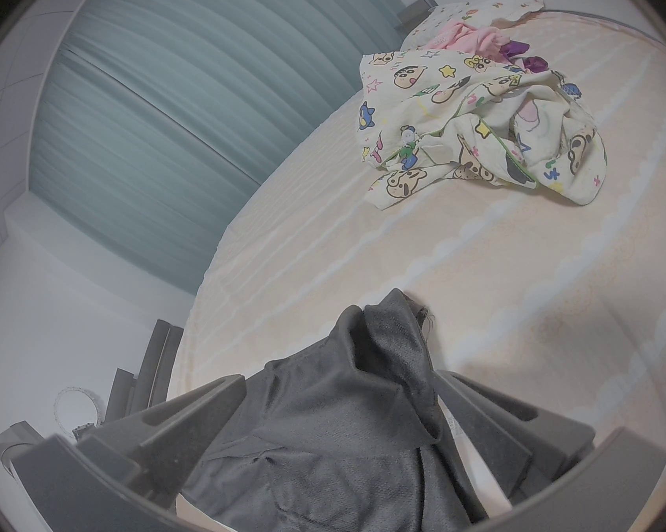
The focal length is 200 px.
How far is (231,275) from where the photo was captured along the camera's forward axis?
585 mm

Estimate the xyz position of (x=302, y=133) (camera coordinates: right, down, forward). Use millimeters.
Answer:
(-214, -941, 1300)

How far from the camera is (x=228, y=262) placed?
68.8 cm

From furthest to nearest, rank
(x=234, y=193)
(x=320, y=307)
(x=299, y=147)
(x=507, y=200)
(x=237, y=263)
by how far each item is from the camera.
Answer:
(x=234, y=193)
(x=299, y=147)
(x=237, y=263)
(x=320, y=307)
(x=507, y=200)

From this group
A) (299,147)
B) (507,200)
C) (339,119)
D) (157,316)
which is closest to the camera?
(507,200)

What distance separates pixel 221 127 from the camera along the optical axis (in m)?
1.17

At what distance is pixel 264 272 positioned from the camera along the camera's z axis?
399 millimetres

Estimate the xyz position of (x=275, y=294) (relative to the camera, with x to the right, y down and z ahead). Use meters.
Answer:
(-0.095, 0.046, 0.325)

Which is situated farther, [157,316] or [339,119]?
[157,316]

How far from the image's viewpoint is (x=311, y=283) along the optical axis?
0.27 meters

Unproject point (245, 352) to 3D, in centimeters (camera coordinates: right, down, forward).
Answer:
(-14.3, 14.0, 30.0)

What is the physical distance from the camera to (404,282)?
0.17 meters

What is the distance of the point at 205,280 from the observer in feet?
3.04

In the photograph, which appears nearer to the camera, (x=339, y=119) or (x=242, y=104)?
(x=339, y=119)

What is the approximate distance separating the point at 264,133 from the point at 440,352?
1.61 metres

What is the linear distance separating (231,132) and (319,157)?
1.10m

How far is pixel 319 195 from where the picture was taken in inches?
16.09

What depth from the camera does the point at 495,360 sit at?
9.7cm

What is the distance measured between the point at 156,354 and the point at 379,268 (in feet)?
7.46

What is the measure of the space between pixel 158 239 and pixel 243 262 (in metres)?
1.86

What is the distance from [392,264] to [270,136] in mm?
1511

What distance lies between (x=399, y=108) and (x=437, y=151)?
0.08m

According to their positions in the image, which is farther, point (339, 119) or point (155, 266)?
point (155, 266)
